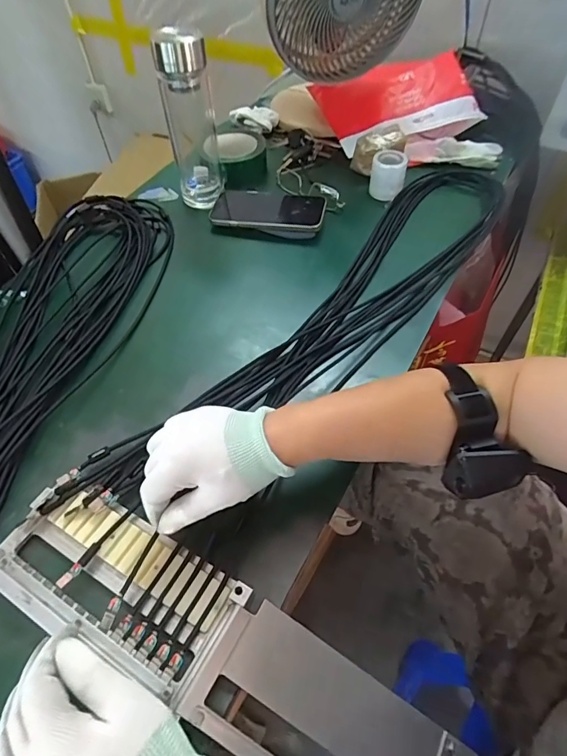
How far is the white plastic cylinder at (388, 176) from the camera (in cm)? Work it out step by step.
Edges: (392, 150), (382, 202)
Physical size ≈ 8.1 cm
Size in the image = √((392 - 382)² + (202 - 150)²) = 53 px
Focal length ≈ 430 px
Distance from the camera = focal length · physical size / size in the image = 430 · 8.1 / 53 = 65.7 cm
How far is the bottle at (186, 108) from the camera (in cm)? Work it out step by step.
Edges: (175, 27), (201, 210)
Physical size ≈ 25.4 cm
Size in the image = √((201 - 175)² + (210 - 27)²) = 185 px
Distance from the camera = focal length · physical size / size in the image = 430 · 25.4 / 185 = 59.0 cm
